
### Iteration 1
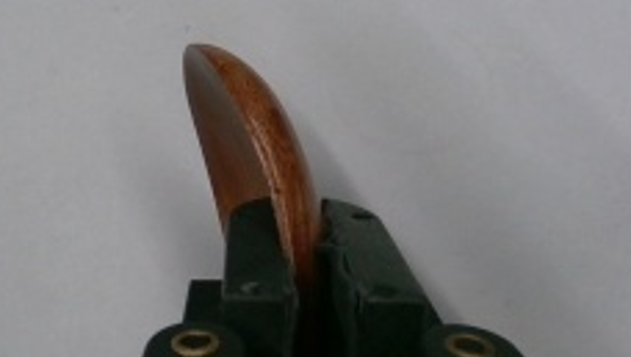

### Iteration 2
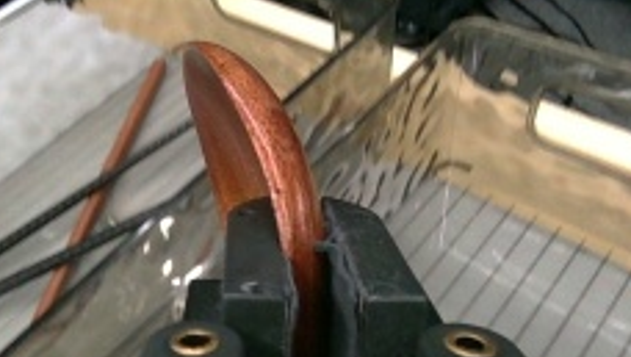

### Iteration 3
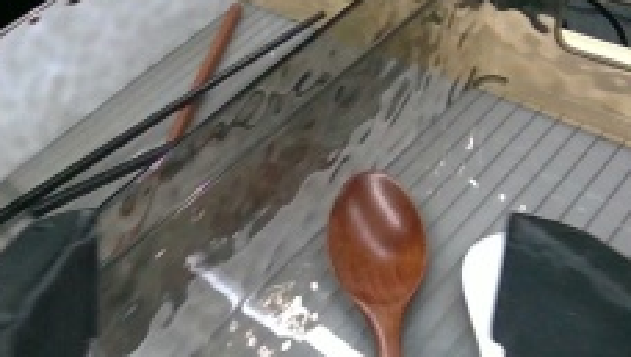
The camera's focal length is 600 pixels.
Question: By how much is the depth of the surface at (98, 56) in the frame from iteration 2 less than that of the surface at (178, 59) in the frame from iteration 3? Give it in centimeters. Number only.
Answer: 6.6

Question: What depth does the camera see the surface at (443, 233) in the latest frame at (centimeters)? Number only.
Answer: 27.6

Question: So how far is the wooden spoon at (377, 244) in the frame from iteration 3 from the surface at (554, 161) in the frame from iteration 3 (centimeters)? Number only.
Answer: 10.4

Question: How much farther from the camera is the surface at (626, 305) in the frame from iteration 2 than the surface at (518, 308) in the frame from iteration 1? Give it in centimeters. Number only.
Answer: 10.9

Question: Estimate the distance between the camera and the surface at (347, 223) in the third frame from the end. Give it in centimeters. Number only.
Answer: 9.4

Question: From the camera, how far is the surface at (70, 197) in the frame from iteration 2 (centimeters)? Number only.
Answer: 27.8

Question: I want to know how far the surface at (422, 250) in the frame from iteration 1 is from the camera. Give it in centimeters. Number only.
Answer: 13.3

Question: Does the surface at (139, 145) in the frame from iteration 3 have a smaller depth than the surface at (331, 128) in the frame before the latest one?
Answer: No

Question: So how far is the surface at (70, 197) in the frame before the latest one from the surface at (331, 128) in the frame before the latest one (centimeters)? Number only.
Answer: 13.1

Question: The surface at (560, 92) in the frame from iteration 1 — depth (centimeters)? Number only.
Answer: 15.2

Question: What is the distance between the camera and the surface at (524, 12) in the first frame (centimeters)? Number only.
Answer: 16.3

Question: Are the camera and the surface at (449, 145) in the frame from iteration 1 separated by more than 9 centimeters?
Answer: Yes

